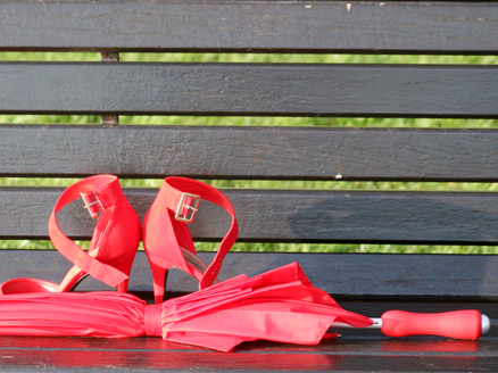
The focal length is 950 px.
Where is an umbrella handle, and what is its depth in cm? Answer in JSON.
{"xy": [436, 324], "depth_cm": 120.9}
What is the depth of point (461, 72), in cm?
133.7
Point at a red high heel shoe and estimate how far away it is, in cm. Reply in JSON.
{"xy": [101, 243], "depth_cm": 130.0}
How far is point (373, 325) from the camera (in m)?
1.232
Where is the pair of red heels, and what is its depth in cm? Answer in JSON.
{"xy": [130, 233], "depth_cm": 132.0}
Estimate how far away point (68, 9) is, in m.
1.342
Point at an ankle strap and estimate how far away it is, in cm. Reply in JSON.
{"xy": [94, 205], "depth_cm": 131.0}
